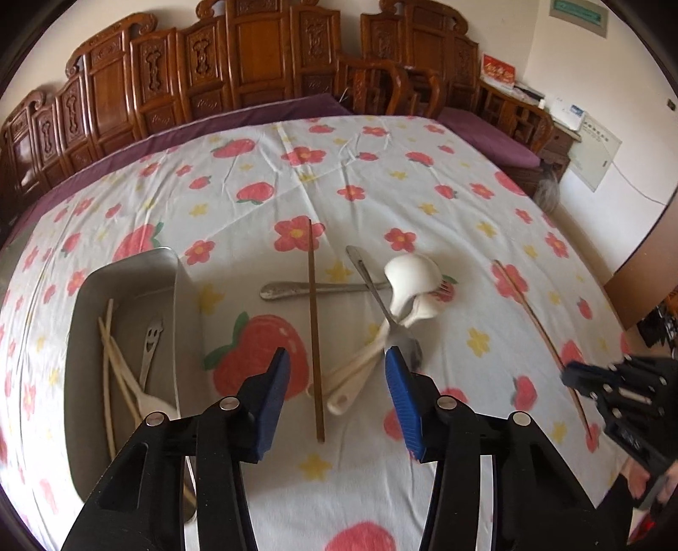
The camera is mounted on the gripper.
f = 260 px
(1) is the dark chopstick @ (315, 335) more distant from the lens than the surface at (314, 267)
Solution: nope
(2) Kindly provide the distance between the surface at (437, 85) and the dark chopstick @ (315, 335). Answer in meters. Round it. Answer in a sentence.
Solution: The distance from the surface at (437, 85) to the dark chopstick @ (315, 335) is 0.75 meters.
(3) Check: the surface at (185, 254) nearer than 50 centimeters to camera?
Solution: yep
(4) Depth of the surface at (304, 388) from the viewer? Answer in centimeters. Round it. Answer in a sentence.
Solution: Along the camera's viewing axis, the surface at (304, 388) is 18 centimeters out.
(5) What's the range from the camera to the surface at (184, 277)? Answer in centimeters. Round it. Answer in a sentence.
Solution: The surface at (184, 277) sits 18 centimeters from the camera.
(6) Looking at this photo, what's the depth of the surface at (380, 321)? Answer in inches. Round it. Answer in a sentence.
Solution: From the lens, the surface at (380, 321) is about 9 inches away.
